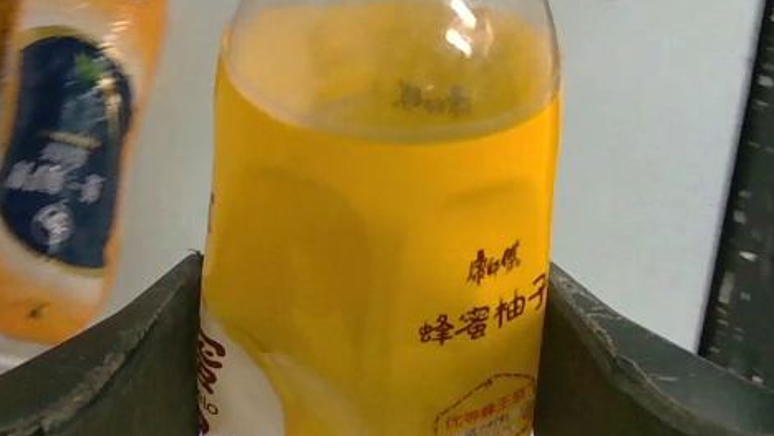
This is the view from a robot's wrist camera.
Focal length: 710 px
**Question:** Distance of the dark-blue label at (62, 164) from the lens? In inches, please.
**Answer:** About 12.6 inches.

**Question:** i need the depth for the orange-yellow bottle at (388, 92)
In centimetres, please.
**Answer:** It's 8.8 centimetres away.

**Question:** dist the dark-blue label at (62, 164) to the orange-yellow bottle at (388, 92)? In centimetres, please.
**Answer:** Straight line: 27.4 centimetres.

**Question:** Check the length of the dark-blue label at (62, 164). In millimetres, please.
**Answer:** Roughly 100 millimetres at its longest.

